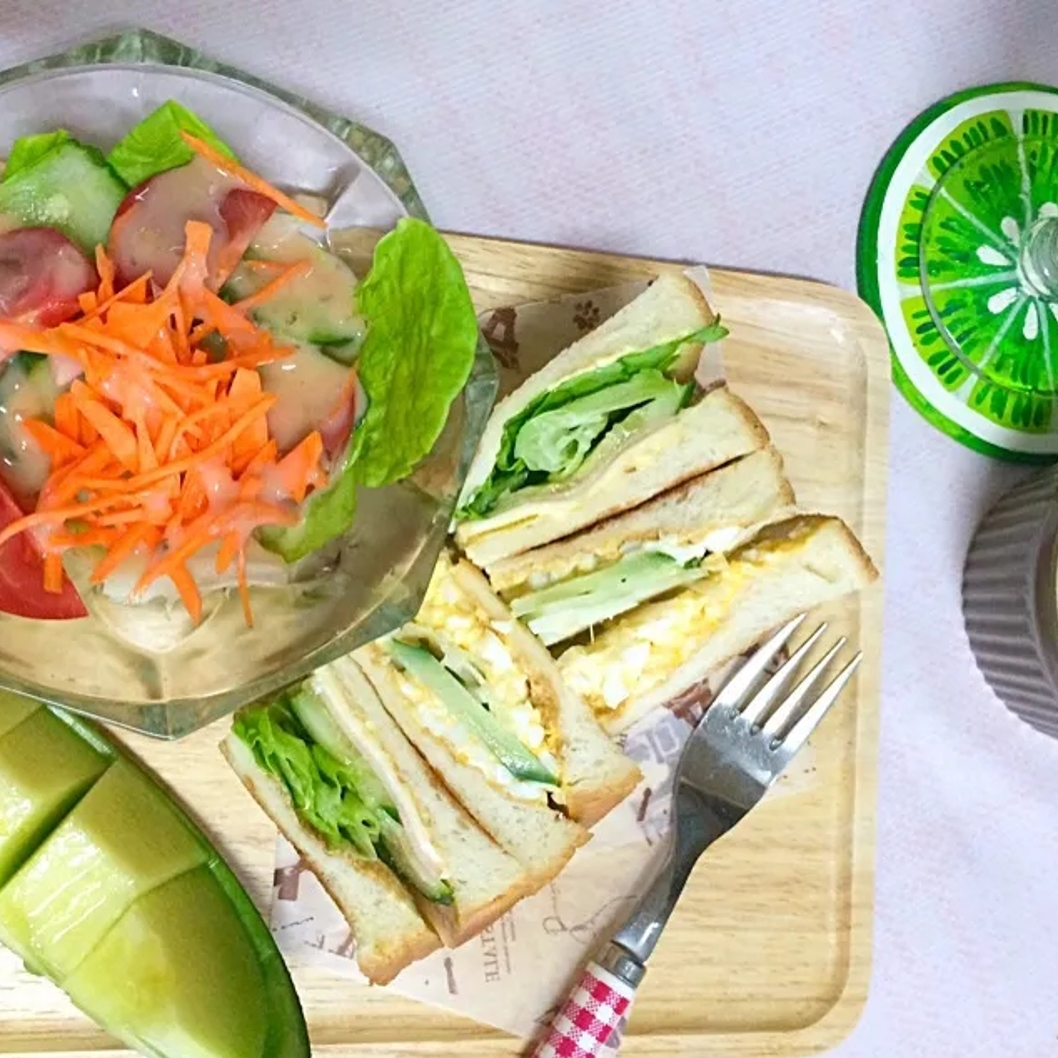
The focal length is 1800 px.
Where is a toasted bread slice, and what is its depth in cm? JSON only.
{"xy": [666, 524], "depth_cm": 50.5}
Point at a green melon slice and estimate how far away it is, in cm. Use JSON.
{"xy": [92, 871], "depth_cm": 46.4}
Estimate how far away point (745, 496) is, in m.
0.505
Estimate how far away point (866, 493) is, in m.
0.537
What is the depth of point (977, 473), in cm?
55.0
